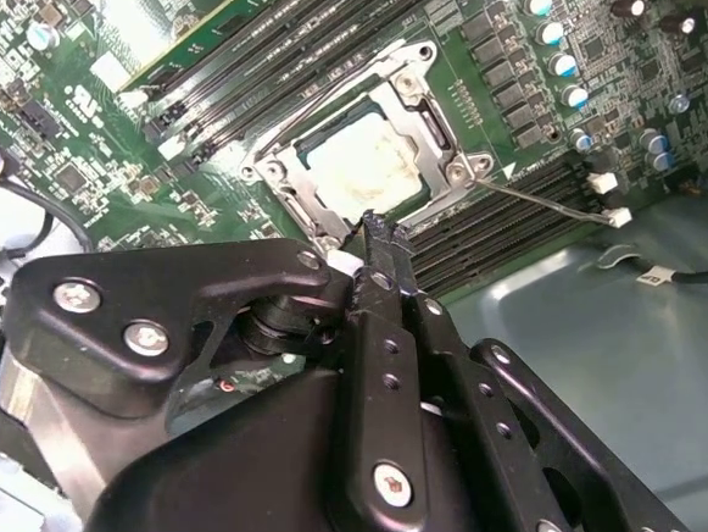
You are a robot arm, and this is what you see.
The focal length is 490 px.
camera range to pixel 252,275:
96mm
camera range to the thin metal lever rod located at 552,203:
231mm
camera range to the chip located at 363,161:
215mm
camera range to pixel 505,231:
240mm
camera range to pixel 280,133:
214mm
